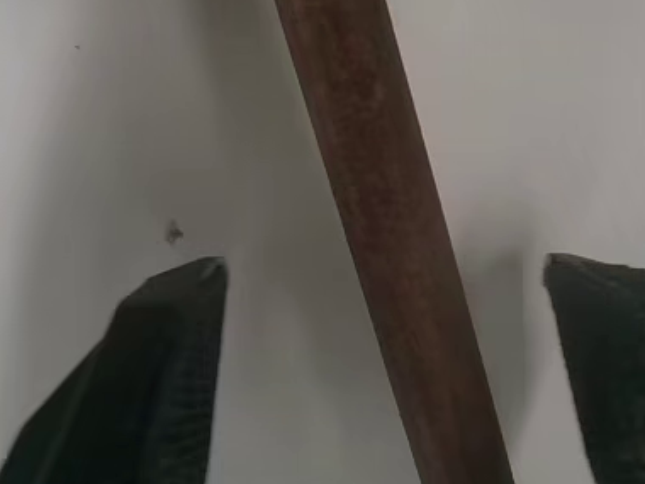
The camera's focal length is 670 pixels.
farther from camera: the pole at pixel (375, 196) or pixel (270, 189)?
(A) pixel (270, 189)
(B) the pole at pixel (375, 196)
(A) pixel (270, 189)
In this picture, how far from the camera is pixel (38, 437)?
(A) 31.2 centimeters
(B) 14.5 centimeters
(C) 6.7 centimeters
(C) 6.7 centimeters
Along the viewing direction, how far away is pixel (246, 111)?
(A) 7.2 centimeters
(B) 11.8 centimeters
(B) 11.8 centimeters
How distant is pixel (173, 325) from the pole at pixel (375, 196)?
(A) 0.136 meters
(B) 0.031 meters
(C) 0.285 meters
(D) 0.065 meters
(B) 0.031 meters
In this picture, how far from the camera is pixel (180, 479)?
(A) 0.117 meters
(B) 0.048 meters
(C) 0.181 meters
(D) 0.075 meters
(D) 0.075 meters
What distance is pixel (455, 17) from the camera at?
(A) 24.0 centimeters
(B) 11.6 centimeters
(B) 11.6 centimeters
